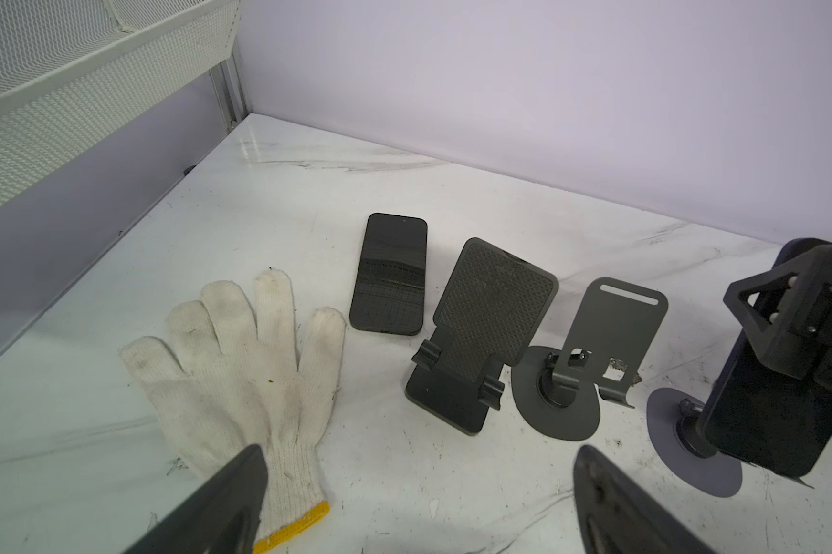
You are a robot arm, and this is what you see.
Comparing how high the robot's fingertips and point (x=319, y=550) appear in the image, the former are higher.
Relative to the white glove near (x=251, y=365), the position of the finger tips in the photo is lower.
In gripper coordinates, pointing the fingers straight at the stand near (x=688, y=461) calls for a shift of 23.0 cm right and 17.0 cm down.
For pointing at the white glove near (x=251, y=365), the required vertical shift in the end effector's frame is down.
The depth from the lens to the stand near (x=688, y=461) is 28.0 cm.
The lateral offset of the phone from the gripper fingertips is 24.4 cm right.
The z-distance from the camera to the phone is 22.9 cm.
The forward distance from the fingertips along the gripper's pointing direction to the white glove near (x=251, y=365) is 14.5 cm.
